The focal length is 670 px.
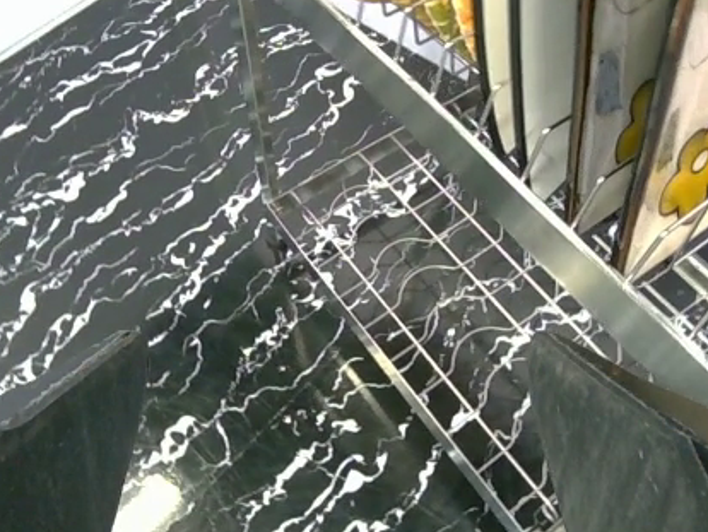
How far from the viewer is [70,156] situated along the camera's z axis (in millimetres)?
757

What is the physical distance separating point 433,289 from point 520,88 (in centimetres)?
41.9

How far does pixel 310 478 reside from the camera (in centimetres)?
57.2

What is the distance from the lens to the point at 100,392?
0.392ft

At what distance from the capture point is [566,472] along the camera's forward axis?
0.410ft

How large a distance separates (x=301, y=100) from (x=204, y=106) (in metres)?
0.116

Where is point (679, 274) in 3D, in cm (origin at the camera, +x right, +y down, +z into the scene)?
(30.5, 0.8, 62.8)

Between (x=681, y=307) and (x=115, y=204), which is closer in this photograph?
(x=681, y=307)

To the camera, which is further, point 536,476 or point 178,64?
point 178,64

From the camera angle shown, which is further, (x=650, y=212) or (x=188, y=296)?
(x=188, y=296)

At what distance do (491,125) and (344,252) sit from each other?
41.3 cm

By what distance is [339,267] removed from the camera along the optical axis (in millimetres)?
678

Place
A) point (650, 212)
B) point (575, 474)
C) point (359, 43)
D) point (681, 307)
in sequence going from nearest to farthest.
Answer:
point (575, 474) < point (650, 212) < point (359, 43) < point (681, 307)

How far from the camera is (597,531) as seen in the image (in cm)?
11.1

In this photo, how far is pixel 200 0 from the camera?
894 mm

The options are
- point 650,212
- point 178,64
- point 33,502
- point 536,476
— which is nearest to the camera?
point 33,502

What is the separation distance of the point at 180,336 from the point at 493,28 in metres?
0.470

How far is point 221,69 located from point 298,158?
176 millimetres

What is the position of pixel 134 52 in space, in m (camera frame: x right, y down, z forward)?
(-0.280, -0.273, 0.844)

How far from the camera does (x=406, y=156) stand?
0.752 m

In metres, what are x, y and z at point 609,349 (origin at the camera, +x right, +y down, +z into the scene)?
(0.239, 0.078, 0.629)

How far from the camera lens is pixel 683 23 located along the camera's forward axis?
183 mm

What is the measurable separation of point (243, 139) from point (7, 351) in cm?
33.4
